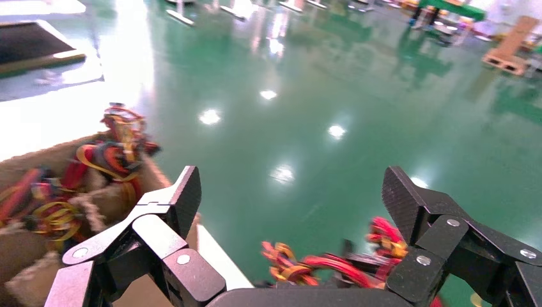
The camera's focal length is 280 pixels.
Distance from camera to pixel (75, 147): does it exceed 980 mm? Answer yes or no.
No
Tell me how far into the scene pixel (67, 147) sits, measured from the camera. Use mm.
About 454 mm
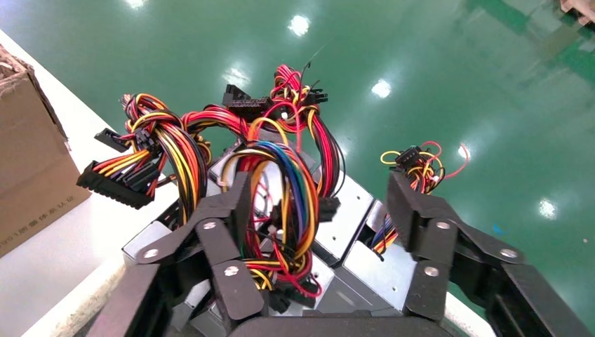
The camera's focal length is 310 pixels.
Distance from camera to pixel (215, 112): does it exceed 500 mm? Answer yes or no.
No
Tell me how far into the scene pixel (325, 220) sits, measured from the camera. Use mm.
About 253 mm
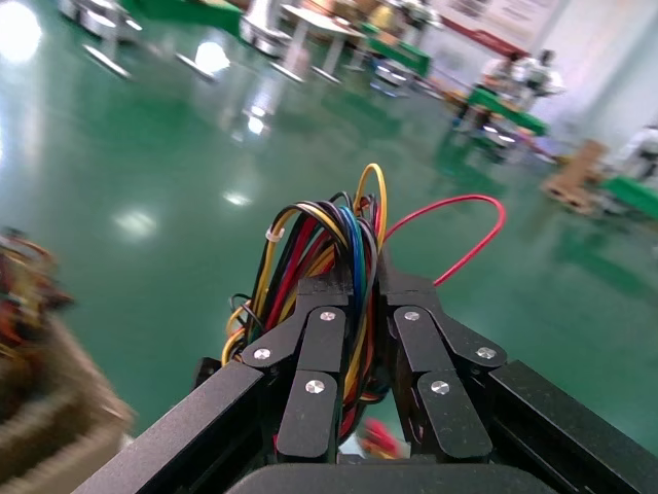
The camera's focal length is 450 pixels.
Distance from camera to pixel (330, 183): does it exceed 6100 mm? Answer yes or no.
No
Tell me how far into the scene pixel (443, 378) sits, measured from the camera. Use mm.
About 90 mm
